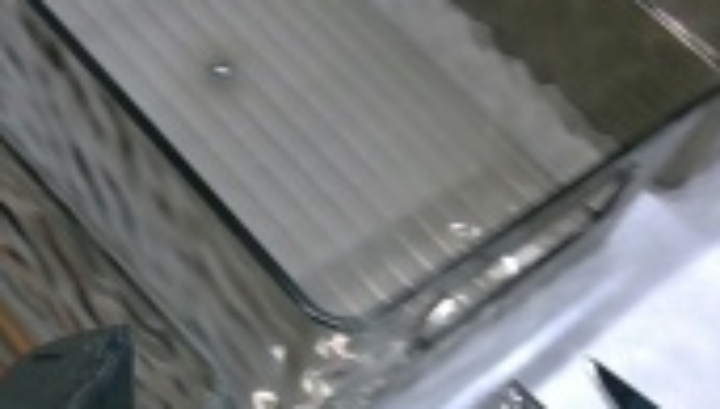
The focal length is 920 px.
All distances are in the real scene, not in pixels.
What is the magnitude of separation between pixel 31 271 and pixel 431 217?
133 mm

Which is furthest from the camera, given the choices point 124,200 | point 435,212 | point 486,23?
point 486,23

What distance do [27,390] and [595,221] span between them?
0.220 meters

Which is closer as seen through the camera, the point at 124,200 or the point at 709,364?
the point at 124,200

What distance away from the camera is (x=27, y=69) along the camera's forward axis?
24.4 cm

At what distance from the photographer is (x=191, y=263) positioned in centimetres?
22.0

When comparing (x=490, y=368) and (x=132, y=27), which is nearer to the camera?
(x=490, y=368)

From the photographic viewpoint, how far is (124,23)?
0.332m

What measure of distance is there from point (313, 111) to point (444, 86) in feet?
0.176

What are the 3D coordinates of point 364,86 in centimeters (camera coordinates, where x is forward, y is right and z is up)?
(33.8, 0.2, 4.1)

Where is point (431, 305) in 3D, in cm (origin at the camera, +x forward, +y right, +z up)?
(21.3, 1.7, -2.4)

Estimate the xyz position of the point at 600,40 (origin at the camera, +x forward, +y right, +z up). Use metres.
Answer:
(0.291, 0.075, 0.050)

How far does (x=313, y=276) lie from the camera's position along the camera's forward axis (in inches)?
11.07

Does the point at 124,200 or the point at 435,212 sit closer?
the point at 124,200

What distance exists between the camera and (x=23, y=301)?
241 mm

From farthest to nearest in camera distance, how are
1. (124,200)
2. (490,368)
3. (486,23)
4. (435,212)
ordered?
1. (486,23)
2. (435,212)
3. (490,368)
4. (124,200)

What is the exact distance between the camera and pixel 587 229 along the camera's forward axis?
276 millimetres

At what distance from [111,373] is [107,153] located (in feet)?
0.492

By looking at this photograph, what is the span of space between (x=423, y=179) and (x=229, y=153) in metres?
0.066

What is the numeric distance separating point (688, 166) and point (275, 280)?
19.7 cm

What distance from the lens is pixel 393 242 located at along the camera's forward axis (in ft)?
0.972

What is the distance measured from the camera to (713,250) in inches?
12.83

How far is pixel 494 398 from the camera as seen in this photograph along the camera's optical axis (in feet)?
0.881
